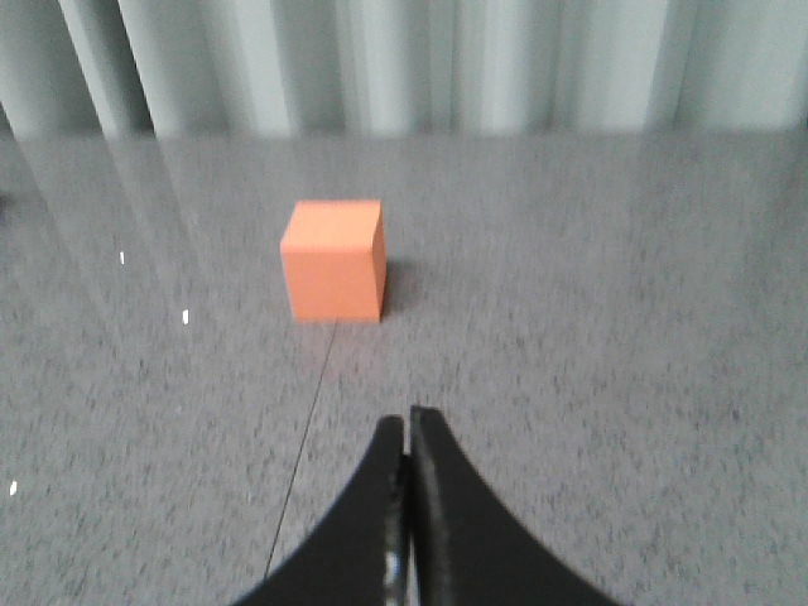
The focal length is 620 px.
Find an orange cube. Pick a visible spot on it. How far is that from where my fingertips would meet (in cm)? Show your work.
Where the fingertips would meet: pixel (415, 458), depth ≈ 11.7 cm
Orange cube: pixel (332, 245), depth ≈ 39.3 cm
Ahead = object depth - fingertip depth = 39.3 - 11.7 = 27.6 cm
Right of the fingertips ≈ -4.6 cm
Down from the fingertips ≈ -5.9 cm
Straight-line distance = √(ahead² + right² + down²) = √(27.6² + (-4.6)² + (-5.9)²) = 28.6 cm
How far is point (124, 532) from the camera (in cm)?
30.6
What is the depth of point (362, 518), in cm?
7.9
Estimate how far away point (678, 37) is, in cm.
62.0
